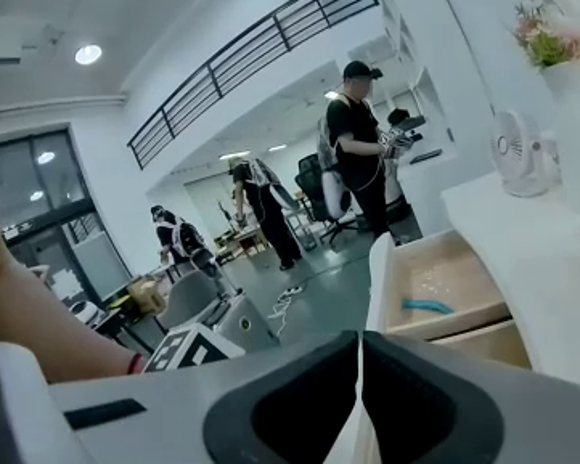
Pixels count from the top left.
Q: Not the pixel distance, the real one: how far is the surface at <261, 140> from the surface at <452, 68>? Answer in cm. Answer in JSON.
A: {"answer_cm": 435.0}
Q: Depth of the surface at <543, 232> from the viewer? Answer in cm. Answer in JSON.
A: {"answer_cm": 23.7}
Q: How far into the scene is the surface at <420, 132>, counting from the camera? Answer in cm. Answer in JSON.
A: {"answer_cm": 216.1}
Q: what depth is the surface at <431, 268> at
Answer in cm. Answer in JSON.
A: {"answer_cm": 55.7}
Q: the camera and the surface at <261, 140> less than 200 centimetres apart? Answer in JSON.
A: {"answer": false}
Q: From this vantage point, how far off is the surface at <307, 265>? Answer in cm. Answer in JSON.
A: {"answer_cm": 295.3}
